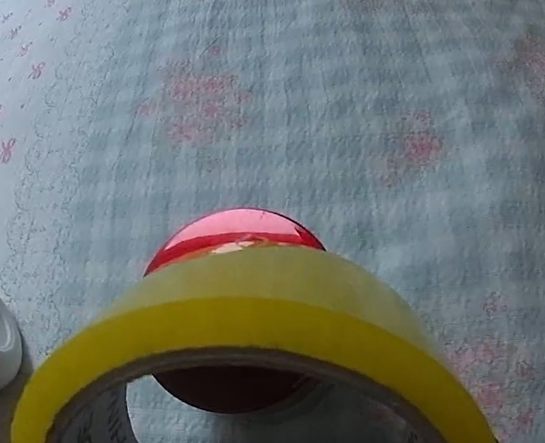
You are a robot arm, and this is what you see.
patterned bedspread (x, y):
(394, 83)
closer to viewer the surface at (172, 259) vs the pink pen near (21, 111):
Not found
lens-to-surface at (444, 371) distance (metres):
0.06
